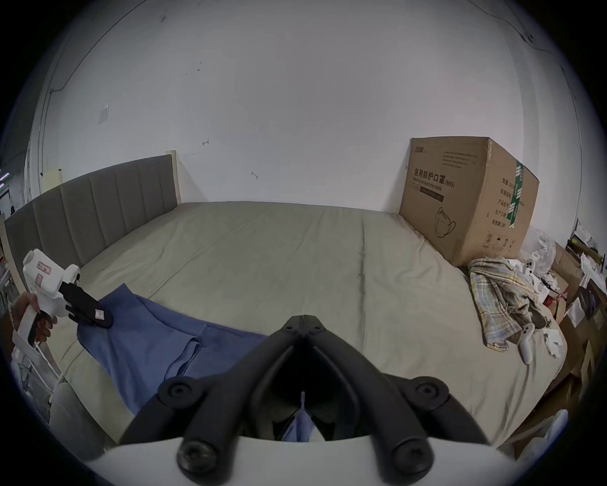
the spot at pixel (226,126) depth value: 0.86 metres
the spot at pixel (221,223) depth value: 0.74 metres
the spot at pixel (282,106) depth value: 0.81 metres
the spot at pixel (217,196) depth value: 1.07 metres
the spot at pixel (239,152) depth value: 0.94 metres
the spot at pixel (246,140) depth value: 0.91 metres
